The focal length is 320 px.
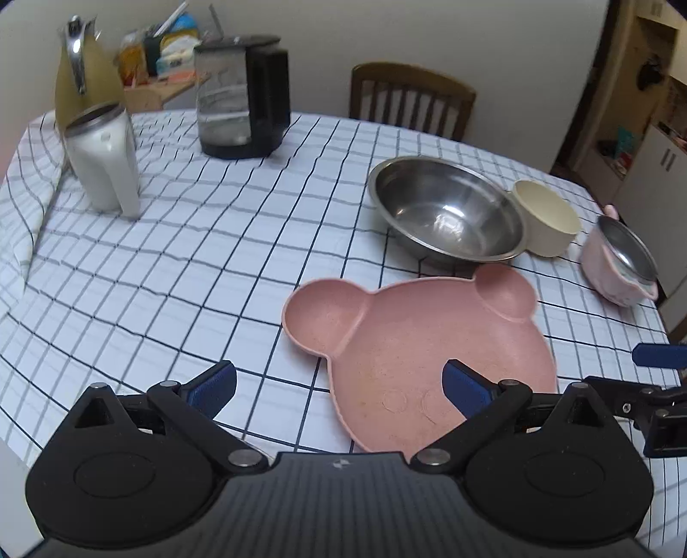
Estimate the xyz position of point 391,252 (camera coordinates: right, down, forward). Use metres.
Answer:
(0.053, -0.035, 0.332)

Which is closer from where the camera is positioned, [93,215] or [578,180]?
[93,215]

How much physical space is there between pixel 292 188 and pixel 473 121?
3.275ft

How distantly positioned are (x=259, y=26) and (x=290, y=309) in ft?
3.810

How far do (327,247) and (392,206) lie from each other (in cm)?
9.3

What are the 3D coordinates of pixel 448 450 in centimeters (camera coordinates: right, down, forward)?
(2.4, 3.6, 6.1)

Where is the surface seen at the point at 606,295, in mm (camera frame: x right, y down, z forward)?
(337, 12, 304)

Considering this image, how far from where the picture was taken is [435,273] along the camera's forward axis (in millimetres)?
320

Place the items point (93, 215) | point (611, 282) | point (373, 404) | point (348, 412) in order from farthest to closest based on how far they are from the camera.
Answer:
1. point (93, 215)
2. point (611, 282)
3. point (373, 404)
4. point (348, 412)

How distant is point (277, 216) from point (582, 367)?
14.83 inches

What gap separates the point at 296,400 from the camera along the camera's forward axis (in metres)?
0.225

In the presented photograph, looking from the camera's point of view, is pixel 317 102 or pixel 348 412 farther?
pixel 317 102

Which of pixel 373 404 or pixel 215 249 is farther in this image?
pixel 215 249

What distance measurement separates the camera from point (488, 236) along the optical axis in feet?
1.152

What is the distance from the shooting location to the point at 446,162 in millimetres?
373

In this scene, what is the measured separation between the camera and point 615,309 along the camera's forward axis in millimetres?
316

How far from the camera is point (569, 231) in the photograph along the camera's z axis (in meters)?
0.350

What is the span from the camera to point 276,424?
0.211m

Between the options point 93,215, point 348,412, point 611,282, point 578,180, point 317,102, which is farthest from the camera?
point 578,180

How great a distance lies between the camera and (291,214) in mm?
358

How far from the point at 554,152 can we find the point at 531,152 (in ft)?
0.368

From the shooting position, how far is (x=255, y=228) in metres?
0.339

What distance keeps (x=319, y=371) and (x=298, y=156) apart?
0.330 metres
